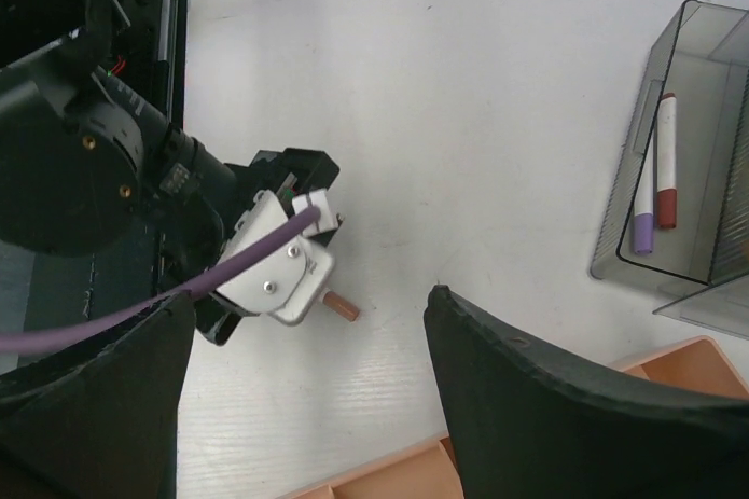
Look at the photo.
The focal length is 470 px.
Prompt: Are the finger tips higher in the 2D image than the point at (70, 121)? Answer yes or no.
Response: no

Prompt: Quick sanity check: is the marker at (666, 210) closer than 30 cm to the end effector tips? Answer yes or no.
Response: no

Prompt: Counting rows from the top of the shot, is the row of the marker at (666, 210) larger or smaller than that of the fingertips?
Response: smaller

